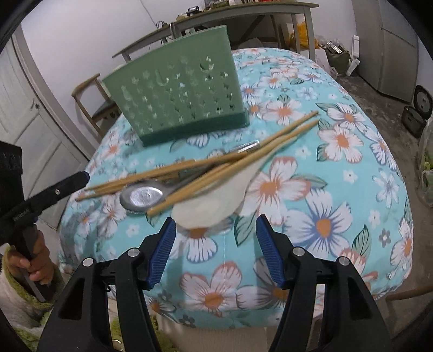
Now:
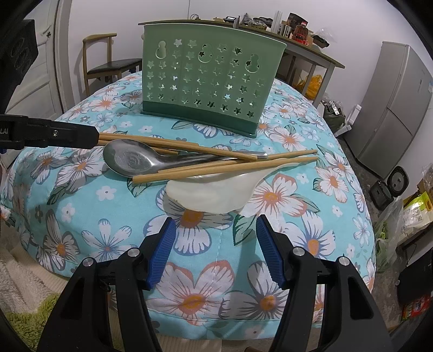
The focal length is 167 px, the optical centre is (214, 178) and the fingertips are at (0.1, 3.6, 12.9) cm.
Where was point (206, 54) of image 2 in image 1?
[162, 77]
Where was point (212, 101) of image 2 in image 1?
[192, 112]
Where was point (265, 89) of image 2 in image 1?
[231, 77]
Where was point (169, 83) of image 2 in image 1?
[150, 114]
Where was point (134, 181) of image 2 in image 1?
[149, 214]
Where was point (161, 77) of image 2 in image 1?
[141, 112]
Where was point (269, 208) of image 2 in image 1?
[269, 200]
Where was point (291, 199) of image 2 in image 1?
[291, 182]
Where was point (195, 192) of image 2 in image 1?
[198, 207]
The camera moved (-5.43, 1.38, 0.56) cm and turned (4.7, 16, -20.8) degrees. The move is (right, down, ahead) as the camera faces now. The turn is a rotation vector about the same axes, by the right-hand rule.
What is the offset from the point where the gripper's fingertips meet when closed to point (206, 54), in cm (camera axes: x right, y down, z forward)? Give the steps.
Match in image 1: (162, 77)
Lens distortion: large, but it has little effect on this depth
Without the rotation = (162, 77) rotated by (-4.7, -16, 20.8) degrees = (151, 65)
Disparity in x = 151 - 206 = -55 px
Pixels from centre = 151 - 214 = -63 px
Depth = (focal length * move right - pixels from centre * move ahead) / disparity = (167 * (-5.43) - (-63) * 0.56) / (-55) = (-906.81 - (-35.28)) / (-55) = -871.53 / (-55) = 15.8 cm
Right of the camera: about -1.0 cm
Down from the camera: about -14.8 cm
From the fingertips = (right, down, depth) - fingertips = (-1.0, -14.8, 15.8) - (0.1, 3.6, 12.9) = (-1.1, -18.4, 2.9) cm
Between the fingers? no
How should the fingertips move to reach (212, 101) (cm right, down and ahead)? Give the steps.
Match in image 1: (192, 112)
Lens distortion: small
Without the rotation = (192, 112) rotated by (-4.7, -16, 20.8) degrees = (168, 112)
Disparity in x = 168 - 212 = -44 px
Pixels from centre = 168 - 214 = -46 px
Depth = (focal length * move right - pixels from centre * move ahead) / disparity = (167 * (-5.43) - (-46) * 0.56) / (-44) = (-906.81 - (-25.76)) / (-44) = -881.05 / (-44) = 20.0 cm
Right of the camera: about -0.3 cm
Down from the camera: about -10.1 cm
From the fingertips = (right, down, depth) - fingertips = (-0.3, -10.1, 20.0) - (0.1, 3.6, 12.9) = (-0.4, -13.7, 7.1) cm
Between the fingers? no
